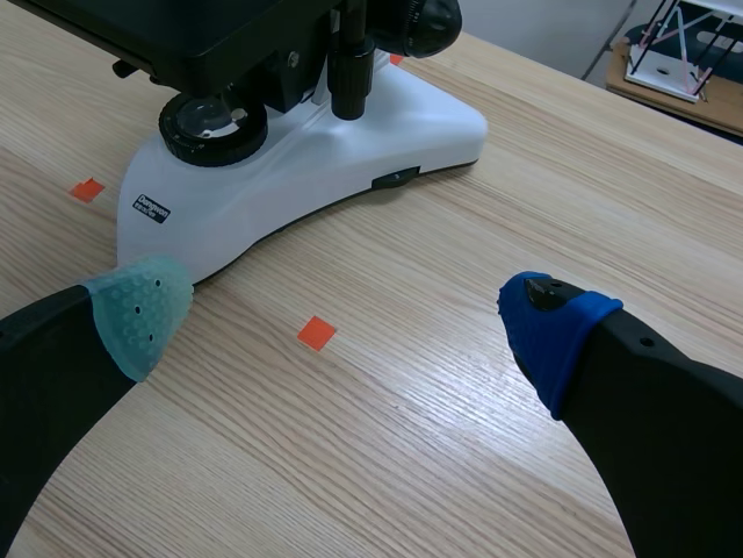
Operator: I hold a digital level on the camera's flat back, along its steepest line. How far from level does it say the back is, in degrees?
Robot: 32°.
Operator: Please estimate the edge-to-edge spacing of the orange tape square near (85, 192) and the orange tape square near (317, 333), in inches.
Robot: 7.7 inches.
